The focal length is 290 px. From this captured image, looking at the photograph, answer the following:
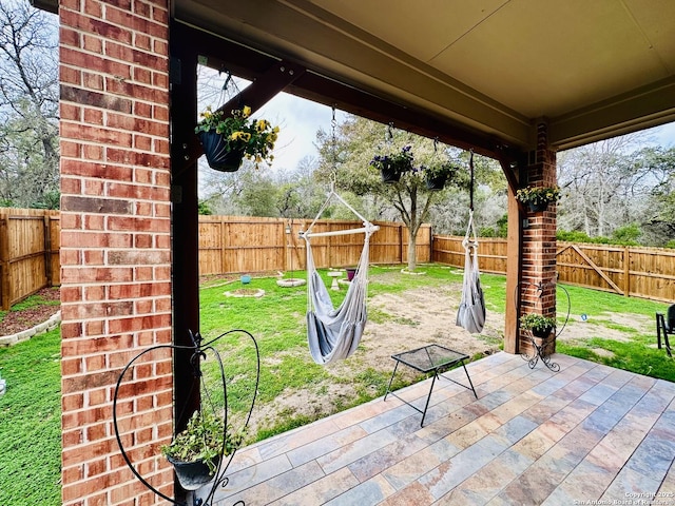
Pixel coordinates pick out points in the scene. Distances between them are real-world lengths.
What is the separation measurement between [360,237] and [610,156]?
951 centimetres

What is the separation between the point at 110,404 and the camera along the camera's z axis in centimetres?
100

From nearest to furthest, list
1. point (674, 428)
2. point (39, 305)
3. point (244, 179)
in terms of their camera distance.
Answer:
point (674, 428)
point (39, 305)
point (244, 179)

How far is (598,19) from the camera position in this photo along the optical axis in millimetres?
1547

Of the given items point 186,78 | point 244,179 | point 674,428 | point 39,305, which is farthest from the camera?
point 244,179

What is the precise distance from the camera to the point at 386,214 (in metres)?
14.5

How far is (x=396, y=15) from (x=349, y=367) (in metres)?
2.86

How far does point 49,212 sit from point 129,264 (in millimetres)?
5534

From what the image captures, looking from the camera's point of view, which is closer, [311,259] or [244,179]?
[311,259]

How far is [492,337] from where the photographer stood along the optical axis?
12.5 ft

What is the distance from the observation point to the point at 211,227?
7.03m

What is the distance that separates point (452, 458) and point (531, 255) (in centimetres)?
225

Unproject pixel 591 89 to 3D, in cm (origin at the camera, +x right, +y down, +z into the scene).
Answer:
(202, -131, 229)

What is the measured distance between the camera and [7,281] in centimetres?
386

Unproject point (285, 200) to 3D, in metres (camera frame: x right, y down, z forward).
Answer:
(-1.91, -1.91, 10.57)

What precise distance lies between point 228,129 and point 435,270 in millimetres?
8842

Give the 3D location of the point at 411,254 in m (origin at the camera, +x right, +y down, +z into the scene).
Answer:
(2.30, 0.05, 8.93)

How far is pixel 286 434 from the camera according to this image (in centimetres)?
186

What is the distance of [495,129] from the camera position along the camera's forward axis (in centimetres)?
260

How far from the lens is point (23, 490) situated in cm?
145

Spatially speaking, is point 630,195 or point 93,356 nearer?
point 93,356

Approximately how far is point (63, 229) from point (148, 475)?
927 millimetres
